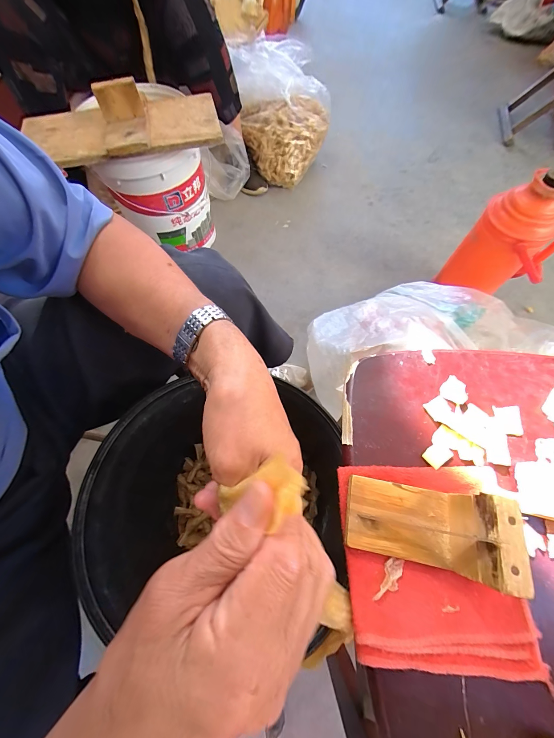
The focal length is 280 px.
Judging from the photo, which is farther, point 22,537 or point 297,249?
point 297,249

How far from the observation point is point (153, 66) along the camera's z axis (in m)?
0.79

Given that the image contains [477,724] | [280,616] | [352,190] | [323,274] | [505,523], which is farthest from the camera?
[352,190]

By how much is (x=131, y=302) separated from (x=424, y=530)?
32.1 cm

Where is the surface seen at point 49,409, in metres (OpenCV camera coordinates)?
(-0.280, 0.050, 0.351)

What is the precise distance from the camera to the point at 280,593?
11.1 cm

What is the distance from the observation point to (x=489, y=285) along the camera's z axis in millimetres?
812

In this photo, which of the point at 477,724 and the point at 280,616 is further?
the point at 477,724

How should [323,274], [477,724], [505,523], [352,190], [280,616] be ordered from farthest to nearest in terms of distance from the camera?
[352,190], [323,274], [477,724], [505,523], [280,616]

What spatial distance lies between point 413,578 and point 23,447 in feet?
1.39

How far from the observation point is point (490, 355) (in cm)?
34.1

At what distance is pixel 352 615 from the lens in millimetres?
231

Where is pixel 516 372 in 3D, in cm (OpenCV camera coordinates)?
(28.1, 0.4, 33.3)

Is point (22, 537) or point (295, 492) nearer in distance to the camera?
point (295, 492)

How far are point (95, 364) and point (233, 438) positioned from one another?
0.27 meters

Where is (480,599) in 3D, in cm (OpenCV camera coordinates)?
(17.2, 19.5, 24.1)

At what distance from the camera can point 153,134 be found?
0.62 meters

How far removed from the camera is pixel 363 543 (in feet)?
0.81

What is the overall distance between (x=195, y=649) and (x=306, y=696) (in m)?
0.71

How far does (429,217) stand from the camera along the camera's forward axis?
1.07 m

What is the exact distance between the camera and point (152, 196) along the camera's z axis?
722 mm

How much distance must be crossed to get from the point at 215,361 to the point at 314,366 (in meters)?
0.50

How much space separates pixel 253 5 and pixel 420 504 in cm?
151.6
